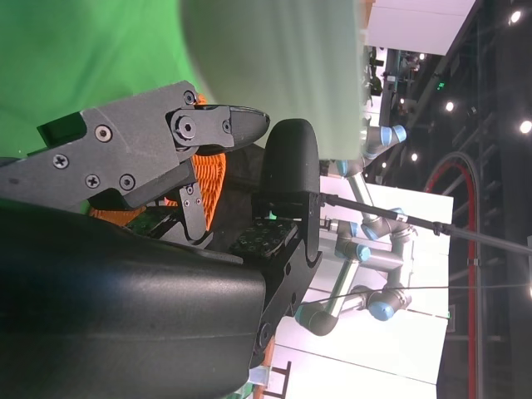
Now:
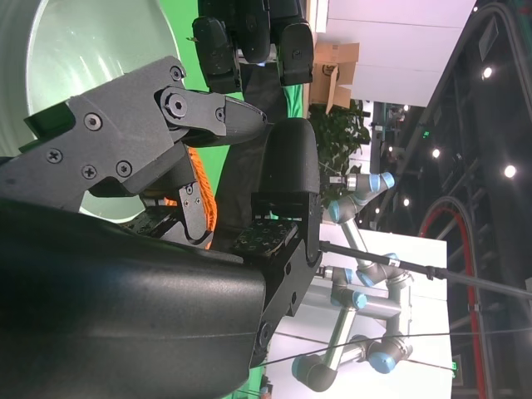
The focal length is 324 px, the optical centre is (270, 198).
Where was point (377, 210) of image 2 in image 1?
[384, 164]
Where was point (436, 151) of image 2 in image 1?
[450, 104]
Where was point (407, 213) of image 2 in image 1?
[414, 167]
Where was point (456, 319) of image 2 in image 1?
[455, 272]
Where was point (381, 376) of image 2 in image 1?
[380, 324]
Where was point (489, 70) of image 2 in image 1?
[517, 14]
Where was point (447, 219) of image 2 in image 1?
[455, 174]
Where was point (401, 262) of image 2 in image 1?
[408, 217]
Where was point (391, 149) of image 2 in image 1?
[402, 101]
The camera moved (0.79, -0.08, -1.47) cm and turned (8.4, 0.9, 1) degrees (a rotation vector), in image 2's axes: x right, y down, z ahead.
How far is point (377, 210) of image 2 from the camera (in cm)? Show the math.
Same point in image 1: (384, 164)
Lens distortion: small
With the camera's turn undone = (384, 164) rotated by (-8.4, -0.9, -1) degrees = (378, 210)
Disparity in x = 378 − 377 = 1 px, too small to triangulate
Depth by eye ≈ 504.3 cm
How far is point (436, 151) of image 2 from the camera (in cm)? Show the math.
Same point in image 1: (450, 104)
Lens distortion: small
With the camera's turn undone = (450, 104) rotated by (-8.4, -0.9, -1) degrees = (437, 151)
Disparity in x = 437 − 436 = 1 px, too small to triangulate
Depth by eye ≈ 498.9 cm
